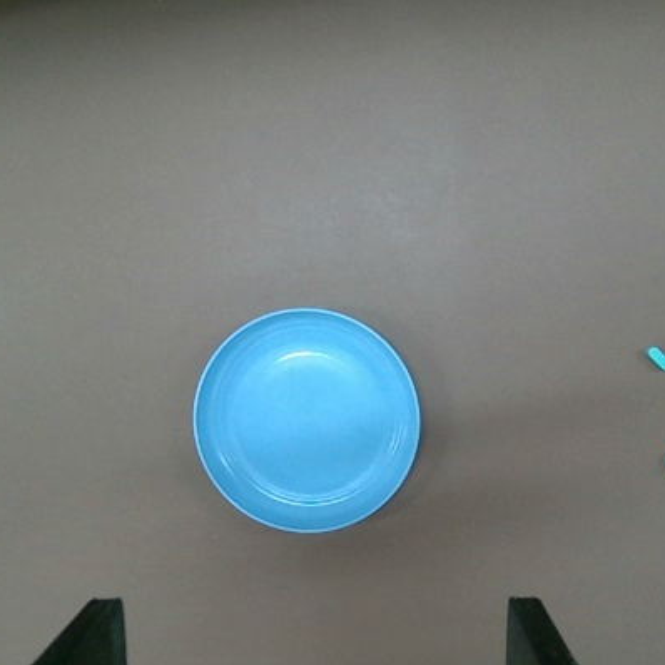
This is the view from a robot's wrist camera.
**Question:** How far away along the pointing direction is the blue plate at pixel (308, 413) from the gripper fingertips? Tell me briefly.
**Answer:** Looks like 0.415 m.

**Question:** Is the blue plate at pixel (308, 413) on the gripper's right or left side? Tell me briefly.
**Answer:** Hmm, left.

